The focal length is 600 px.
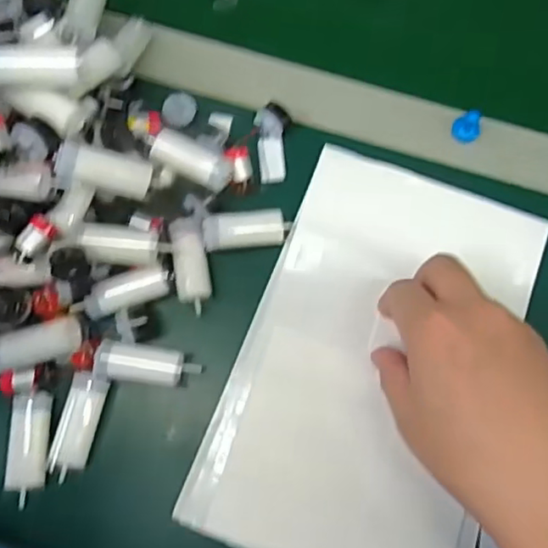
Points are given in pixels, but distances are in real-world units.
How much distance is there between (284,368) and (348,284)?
2.49 inches

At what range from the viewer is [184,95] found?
0.393m

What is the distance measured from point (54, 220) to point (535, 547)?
0.290 metres

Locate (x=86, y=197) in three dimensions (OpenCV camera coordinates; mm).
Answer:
(-112, -46, 361)

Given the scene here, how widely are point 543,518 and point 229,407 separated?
0.592 ft

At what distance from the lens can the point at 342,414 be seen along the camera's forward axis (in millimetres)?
362

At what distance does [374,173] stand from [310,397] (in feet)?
0.471

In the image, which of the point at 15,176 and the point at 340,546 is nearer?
the point at 15,176

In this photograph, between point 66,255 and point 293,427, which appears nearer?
point 66,255

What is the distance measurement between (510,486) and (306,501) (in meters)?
0.137

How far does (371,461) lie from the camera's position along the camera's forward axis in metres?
0.355

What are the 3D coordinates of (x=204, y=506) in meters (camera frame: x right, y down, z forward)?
(-0.038, 0.128, 0.351)

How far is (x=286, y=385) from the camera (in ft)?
1.200

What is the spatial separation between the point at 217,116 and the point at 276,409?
0.195 metres

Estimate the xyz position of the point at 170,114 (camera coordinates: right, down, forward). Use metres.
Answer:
(-0.067, -0.104, 0.388)

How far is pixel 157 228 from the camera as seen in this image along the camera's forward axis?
36.9 centimetres

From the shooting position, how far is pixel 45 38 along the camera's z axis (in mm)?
338

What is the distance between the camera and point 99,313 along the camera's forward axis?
0.366 meters

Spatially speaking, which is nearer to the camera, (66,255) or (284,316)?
(66,255)

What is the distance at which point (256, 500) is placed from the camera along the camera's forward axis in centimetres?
35.3

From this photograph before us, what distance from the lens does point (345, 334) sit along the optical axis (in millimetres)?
367
